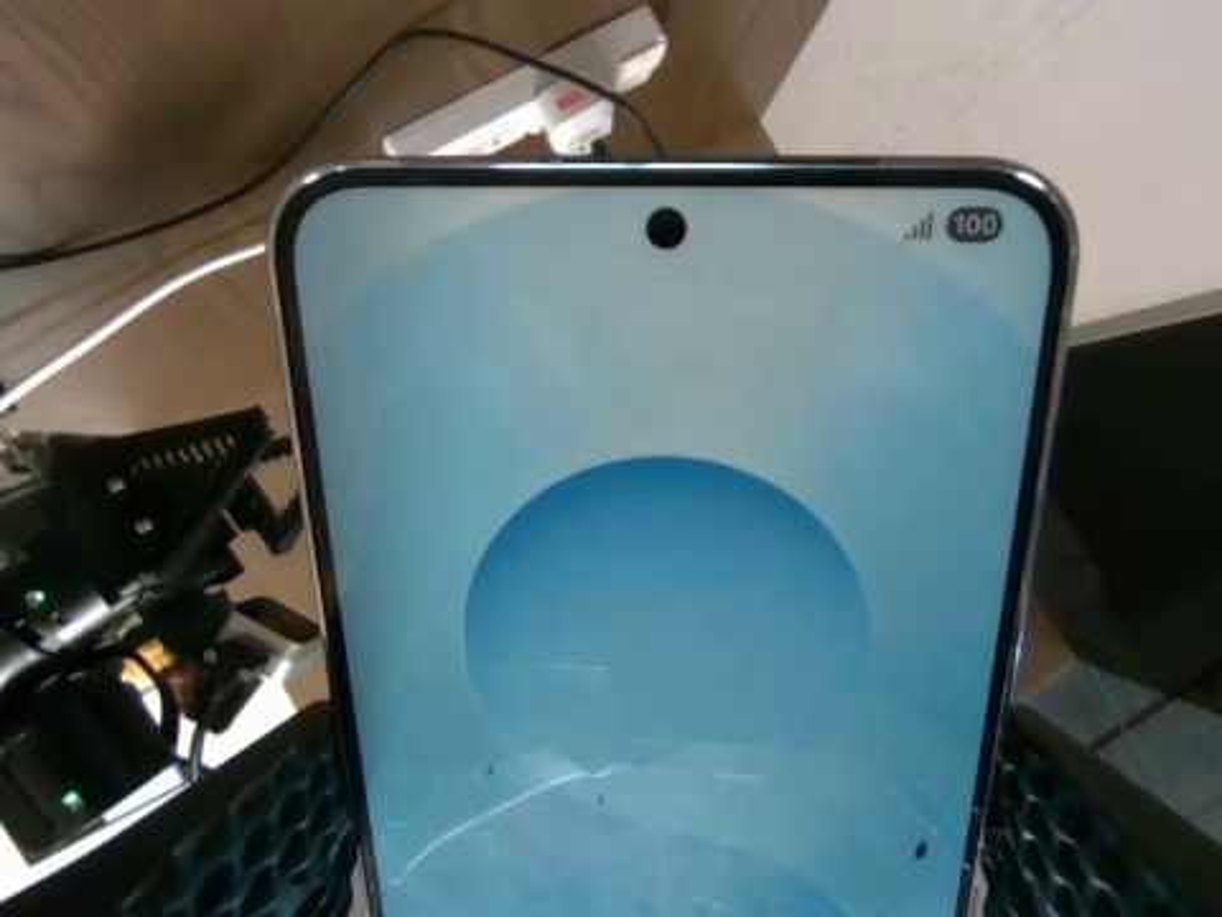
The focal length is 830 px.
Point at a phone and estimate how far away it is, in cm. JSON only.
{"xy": [670, 378], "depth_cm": 7.4}
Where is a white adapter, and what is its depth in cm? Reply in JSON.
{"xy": [530, 103], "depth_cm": 54.5}
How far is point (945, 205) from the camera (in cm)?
6.9
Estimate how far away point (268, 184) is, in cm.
52.9
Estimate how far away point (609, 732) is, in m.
0.086
